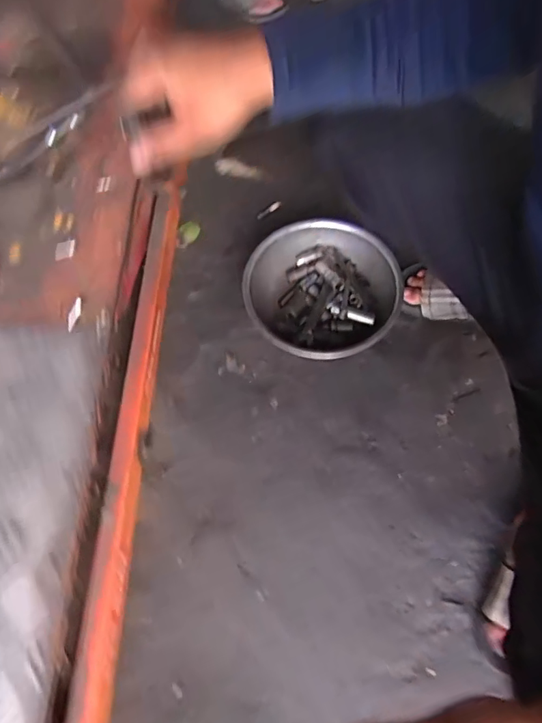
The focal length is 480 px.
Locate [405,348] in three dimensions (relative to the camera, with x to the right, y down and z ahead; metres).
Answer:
(0.239, -0.024, 0.847)

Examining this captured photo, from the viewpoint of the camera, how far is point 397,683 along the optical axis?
2.158 ft

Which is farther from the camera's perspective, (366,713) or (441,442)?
(441,442)

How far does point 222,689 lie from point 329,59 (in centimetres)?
76.4

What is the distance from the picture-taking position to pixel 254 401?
0.824 m

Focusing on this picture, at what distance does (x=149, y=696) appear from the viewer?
64.7 cm

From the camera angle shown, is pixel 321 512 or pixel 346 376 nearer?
pixel 321 512

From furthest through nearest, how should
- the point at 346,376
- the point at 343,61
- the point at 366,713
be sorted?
1. the point at 346,376
2. the point at 366,713
3. the point at 343,61

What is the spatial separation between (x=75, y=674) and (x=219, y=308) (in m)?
0.581

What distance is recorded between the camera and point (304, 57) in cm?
39.9

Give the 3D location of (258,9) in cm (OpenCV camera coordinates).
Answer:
(-3.0, -83.8, 113.6)

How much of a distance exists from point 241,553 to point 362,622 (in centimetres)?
20.3

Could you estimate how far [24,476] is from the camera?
0.364 metres

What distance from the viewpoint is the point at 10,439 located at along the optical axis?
0.370 meters

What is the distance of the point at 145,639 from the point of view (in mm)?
678

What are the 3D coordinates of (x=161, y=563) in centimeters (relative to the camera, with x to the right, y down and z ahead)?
(-16.6, 30.5, 71.9)

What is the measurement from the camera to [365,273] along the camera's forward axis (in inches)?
34.44

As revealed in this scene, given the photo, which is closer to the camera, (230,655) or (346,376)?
(230,655)

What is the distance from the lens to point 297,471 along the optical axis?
754mm

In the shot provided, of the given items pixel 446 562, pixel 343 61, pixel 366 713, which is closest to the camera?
pixel 343 61

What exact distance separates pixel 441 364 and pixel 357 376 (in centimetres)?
14.9

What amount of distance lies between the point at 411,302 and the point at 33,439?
2.190 feet

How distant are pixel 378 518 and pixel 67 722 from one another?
487mm
